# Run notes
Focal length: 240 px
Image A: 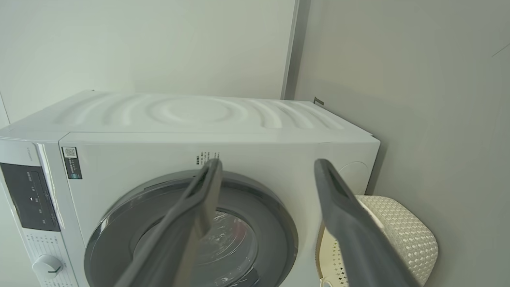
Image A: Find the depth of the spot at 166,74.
Its depth is about 84.1 centimetres.
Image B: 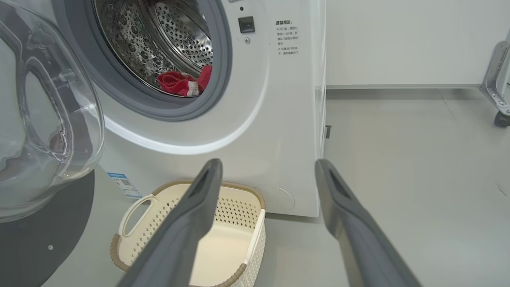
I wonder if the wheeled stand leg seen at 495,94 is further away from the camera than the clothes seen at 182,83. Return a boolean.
true
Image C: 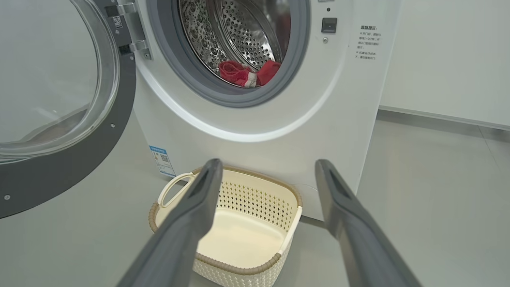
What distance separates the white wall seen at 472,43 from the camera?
It's 69.7 centimetres away.
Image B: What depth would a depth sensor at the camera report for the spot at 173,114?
46.5 centimetres from the camera.
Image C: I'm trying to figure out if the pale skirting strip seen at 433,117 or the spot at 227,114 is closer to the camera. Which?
The spot at 227,114 sits closer.
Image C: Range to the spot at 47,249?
55.7 centimetres.
